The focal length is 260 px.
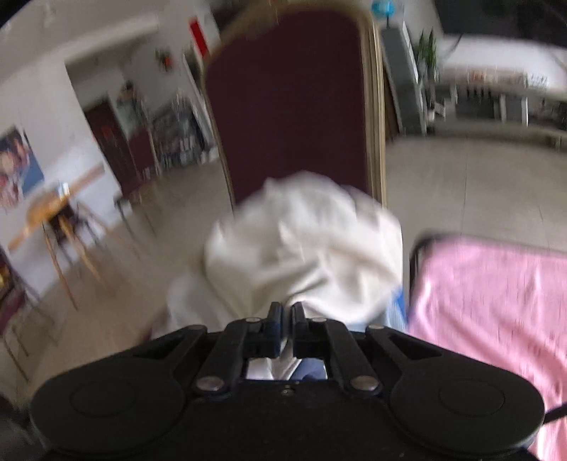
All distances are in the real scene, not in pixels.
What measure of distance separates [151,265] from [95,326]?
2.078 feet

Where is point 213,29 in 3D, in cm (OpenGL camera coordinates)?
(-103.4, 295.4, -259.2)

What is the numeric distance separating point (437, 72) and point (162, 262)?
2585mm

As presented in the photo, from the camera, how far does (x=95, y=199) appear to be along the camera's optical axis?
104.92 inches

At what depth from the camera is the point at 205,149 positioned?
3.81 meters

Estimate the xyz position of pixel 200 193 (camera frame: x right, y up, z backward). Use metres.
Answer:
(-0.910, 0.528, -2.579)

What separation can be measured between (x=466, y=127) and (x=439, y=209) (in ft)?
3.82

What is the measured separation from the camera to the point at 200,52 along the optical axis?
2.78 m

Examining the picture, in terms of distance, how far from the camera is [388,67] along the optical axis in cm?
163.6

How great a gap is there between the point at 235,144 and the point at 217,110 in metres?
0.09

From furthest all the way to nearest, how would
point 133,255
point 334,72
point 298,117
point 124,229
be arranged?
point 124,229 > point 133,255 > point 298,117 > point 334,72

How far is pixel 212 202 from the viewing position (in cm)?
227.5

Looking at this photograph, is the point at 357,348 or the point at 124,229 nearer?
the point at 357,348

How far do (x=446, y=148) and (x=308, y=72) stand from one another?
1843 mm

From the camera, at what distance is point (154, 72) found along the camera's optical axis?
10.834ft

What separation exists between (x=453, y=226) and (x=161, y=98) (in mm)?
4631

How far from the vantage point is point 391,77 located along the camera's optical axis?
66.34 inches

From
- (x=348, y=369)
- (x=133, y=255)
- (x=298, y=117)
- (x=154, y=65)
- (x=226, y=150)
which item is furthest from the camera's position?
(x=154, y=65)

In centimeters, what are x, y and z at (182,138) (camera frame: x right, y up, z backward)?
(-176.6, 177.1, -387.0)

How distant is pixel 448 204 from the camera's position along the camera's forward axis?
3.836 ft

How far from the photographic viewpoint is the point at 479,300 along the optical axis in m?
0.36

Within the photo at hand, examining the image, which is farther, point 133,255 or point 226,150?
point 133,255

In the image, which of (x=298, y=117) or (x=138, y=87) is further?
(x=138, y=87)
